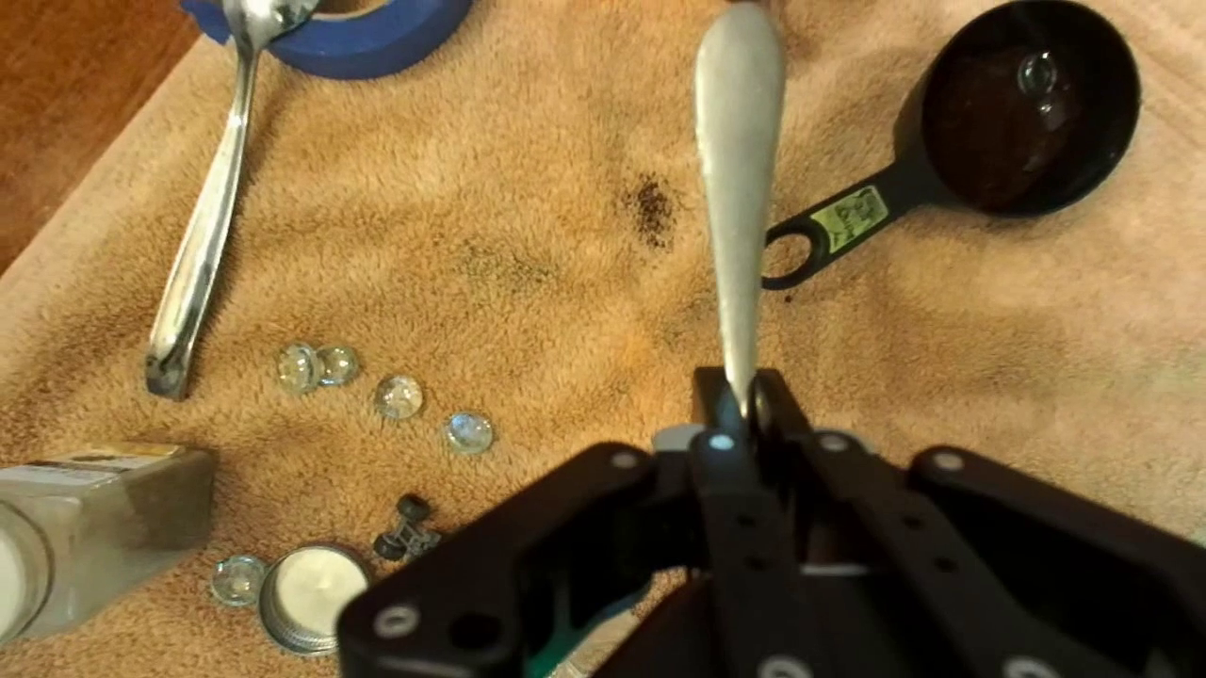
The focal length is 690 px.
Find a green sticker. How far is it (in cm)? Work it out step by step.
Position in the image: (855, 213)
Endpoints: (827, 231), (883, 200)
Span in pixels = sqrt((883 - 827)**2 + (231 - 200)**2) = 64 px
Physical span ~ 2.5 cm
Depth = focal length * physical span / span in pixels = 690 * 2.5 / 64 = 27.0 cm
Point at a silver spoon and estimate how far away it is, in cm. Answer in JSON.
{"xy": [739, 62], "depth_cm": 17.8}
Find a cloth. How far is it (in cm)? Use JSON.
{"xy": [471, 236], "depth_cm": 28.6}
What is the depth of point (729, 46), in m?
0.179
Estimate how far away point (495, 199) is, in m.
0.289
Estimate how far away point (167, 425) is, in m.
0.282
